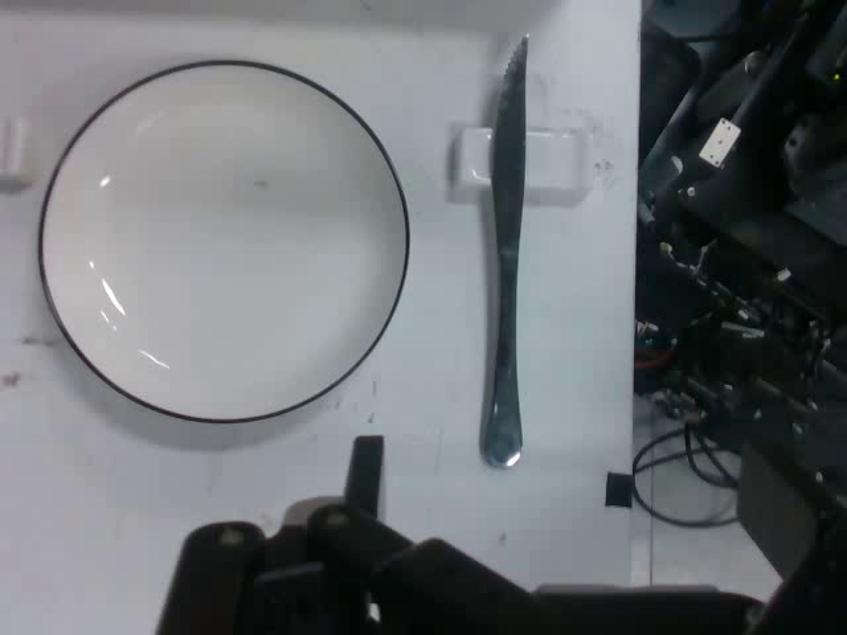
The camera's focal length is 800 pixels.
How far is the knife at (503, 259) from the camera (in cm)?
43.0
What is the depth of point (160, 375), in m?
0.406
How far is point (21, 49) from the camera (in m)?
0.427
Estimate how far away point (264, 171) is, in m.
0.425
